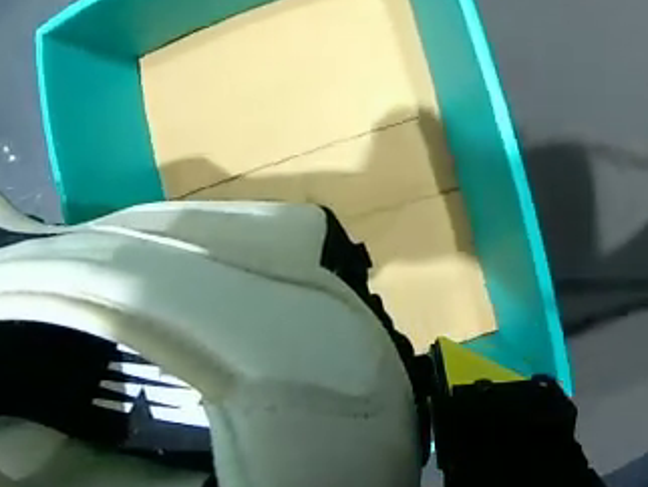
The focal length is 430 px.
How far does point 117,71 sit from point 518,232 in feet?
1.18

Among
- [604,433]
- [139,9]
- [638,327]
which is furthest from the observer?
[604,433]

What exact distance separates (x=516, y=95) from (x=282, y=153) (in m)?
0.21

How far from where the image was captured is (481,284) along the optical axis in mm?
366

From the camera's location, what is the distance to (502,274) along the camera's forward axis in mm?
306

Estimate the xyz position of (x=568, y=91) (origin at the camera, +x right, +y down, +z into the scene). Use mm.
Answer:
(220, -137, 324)

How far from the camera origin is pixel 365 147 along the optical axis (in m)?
0.36

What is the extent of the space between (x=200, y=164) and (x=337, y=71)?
0.491ft

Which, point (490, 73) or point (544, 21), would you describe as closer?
point (490, 73)

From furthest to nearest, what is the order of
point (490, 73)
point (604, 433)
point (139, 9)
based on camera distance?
point (604, 433)
point (139, 9)
point (490, 73)

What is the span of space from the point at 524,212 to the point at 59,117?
324mm

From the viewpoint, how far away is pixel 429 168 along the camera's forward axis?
35.1 cm

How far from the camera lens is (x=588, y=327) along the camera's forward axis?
36.8 centimetres

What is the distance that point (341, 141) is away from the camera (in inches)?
14.10

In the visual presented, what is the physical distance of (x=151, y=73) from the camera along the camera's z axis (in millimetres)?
371

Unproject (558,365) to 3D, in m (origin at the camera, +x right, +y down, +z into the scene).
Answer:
(0.147, 0.085, 0.239)

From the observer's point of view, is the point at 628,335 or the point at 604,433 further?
the point at 604,433

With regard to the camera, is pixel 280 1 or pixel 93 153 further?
pixel 280 1

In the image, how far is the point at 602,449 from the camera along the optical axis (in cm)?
39.9

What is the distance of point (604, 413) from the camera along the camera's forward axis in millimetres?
388

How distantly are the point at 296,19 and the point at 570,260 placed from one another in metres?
0.34

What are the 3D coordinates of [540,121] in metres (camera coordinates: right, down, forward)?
(0.191, -0.108, 0.334)

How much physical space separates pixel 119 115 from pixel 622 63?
475 millimetres
